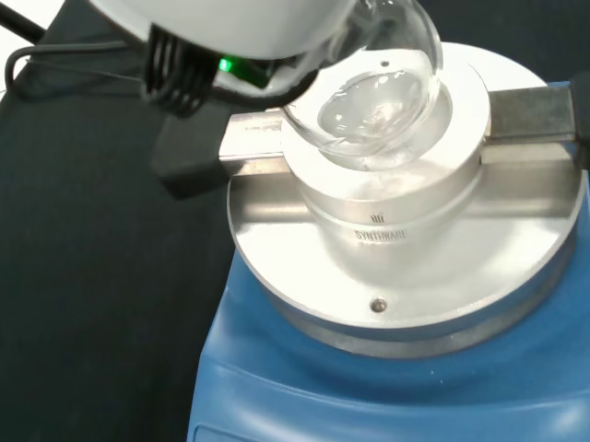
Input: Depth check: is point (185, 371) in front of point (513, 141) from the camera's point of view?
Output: No.
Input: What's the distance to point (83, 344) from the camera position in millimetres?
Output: The camera sees point (83, 344) at a depth of 332mm.
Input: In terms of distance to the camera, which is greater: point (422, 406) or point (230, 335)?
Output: For point (422, 406) versus point (230, 335), the deeper object is point (230, 335).
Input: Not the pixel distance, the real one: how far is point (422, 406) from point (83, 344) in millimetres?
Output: Going straight from point (422, 406) to point (83, 344) covers 213mm.
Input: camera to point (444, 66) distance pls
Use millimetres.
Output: Relative to the camera, point (444, 66) sits at a depth of 217mm.
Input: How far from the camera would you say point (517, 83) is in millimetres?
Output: Point (517, 83) is at a depth of 234mm.
